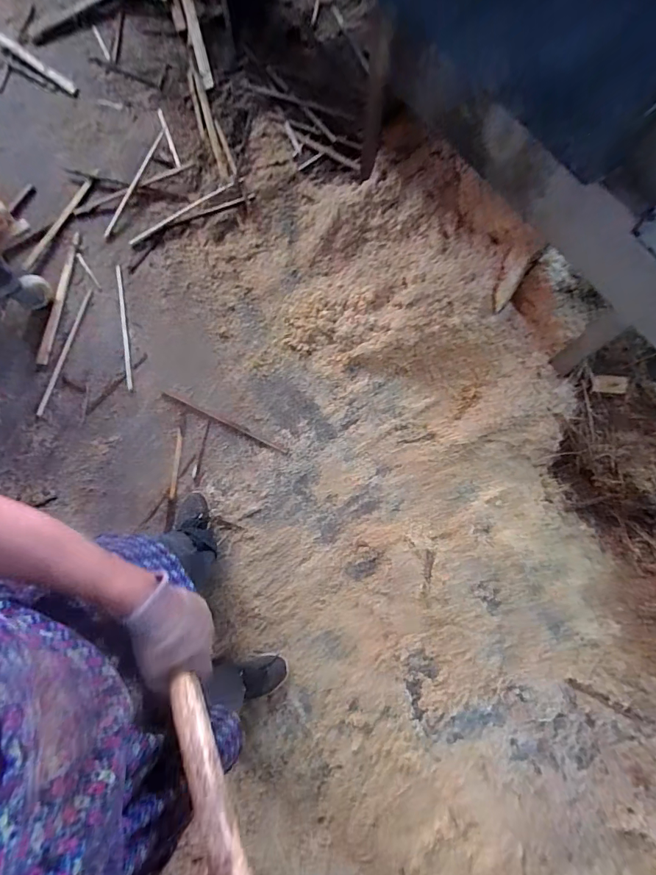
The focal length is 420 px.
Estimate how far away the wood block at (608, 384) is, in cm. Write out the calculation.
Edges: (591, 383), (628, 386)
True span ≈ 10.5 cm
Span in the image = √((628 − 591)² + (386 − 383)²) = 37 px
Depth = focal length × true span ÷ span in the image = 420 × 10.5 ÷ 37 = 119.2 cm
